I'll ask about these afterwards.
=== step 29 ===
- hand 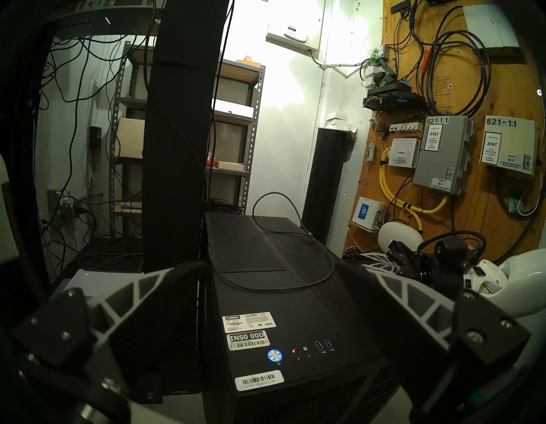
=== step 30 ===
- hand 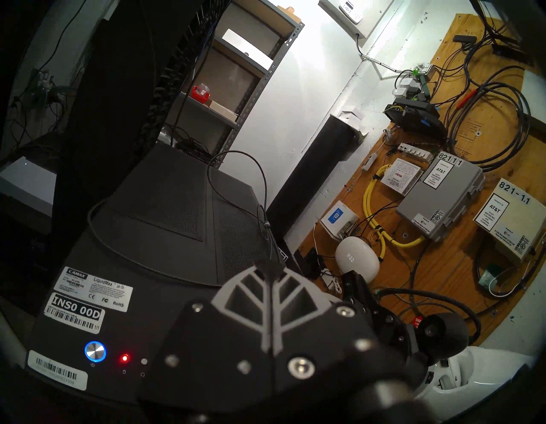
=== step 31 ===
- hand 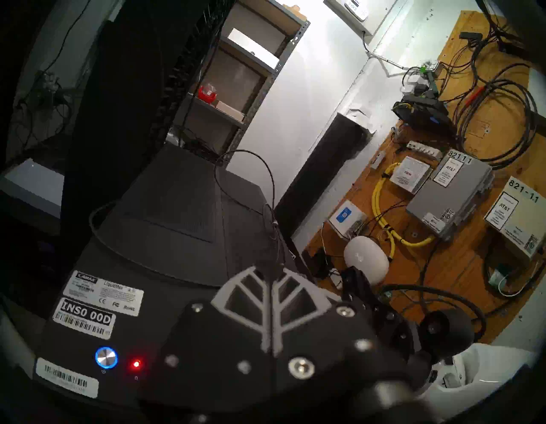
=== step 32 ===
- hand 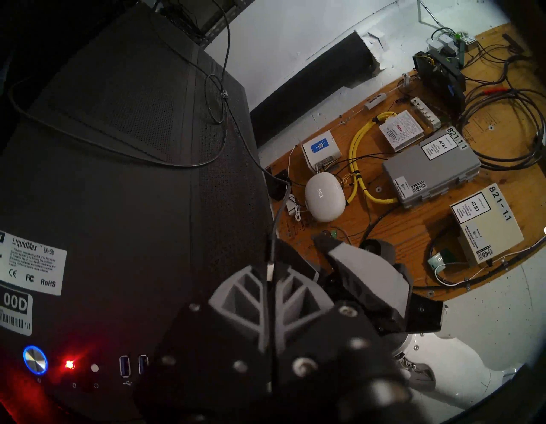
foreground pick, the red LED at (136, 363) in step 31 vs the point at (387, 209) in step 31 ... the red LED at (136, 363) in step 31
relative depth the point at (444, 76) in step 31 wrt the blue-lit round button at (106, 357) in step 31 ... 95.4 centimetres
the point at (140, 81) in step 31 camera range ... 31.5 centimetres
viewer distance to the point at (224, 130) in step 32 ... 35.5 centimetres
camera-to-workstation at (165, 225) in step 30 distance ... 30.6 centimetres
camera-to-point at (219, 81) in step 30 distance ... 140.4 centimetres
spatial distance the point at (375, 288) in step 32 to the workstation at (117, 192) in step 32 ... 20.5 centimetres
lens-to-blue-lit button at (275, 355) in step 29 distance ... 23.0 centimetres
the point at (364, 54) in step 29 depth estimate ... 157.4 centimetres
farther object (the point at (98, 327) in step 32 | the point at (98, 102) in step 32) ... the point at (98, 102) in step 32
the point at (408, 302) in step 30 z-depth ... 88.0 centimetres
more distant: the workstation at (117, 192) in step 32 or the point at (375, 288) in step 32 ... the workstation at (117, 192) in step 32
